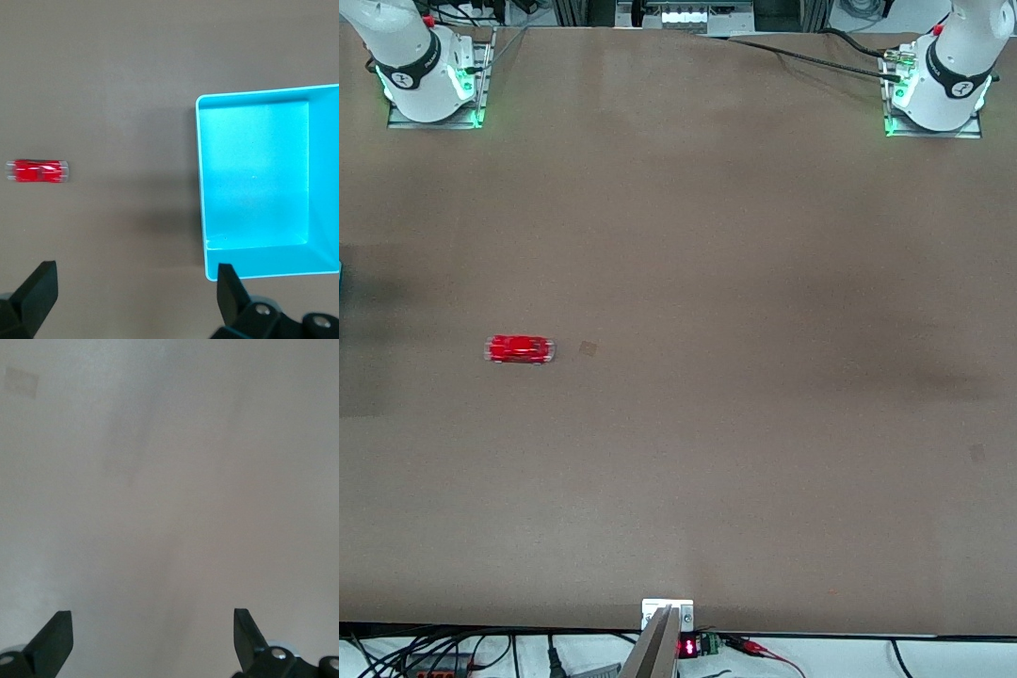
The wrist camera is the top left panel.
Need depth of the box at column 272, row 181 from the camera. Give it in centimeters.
approx. 54.9 centimeters

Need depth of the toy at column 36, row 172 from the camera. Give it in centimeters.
approx. 55.1 centimeters

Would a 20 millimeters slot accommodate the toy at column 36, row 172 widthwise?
no

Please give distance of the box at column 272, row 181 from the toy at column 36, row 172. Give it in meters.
approx. 0.477 meters

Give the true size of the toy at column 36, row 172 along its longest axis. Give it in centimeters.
approx. 13.0 centimeters

